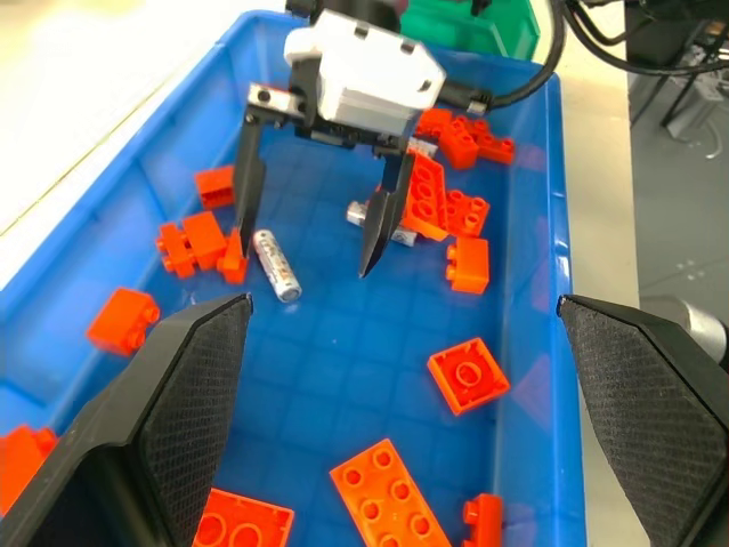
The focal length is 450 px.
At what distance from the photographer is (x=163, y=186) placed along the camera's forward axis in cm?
25.4

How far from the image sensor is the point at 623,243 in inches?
11.97

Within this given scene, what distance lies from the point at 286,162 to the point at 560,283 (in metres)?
0.20

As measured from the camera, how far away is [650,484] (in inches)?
2.70

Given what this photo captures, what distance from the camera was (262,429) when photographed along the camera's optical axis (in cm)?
21.1

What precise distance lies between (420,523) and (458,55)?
11.48 inches

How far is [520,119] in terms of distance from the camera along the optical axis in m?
0.33

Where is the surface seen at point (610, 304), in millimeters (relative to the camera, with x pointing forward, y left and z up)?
(88, -49, -6)

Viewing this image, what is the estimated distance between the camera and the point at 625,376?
0.248 feet

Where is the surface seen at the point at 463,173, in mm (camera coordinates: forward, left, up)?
(320, -71, 71)

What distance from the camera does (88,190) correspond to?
0.21 meters

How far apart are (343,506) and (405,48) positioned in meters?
0.19

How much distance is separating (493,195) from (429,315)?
4.33 inches

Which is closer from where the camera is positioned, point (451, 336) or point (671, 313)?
point (451, 336)

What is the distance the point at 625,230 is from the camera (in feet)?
1.02

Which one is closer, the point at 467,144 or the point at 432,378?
the point at 432,378

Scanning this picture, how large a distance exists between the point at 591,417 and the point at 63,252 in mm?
210

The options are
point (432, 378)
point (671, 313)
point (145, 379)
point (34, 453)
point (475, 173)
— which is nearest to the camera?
point (145, 379)

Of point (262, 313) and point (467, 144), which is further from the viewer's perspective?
point (467, 144)

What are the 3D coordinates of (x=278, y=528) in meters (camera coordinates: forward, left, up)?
(0.181, 0.035, -0.104)

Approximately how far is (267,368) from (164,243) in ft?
0.31

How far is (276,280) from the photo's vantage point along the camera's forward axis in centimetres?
24.6

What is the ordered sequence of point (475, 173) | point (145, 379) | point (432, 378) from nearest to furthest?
point (145, 379) → point (432, 378) → point (475, 173)
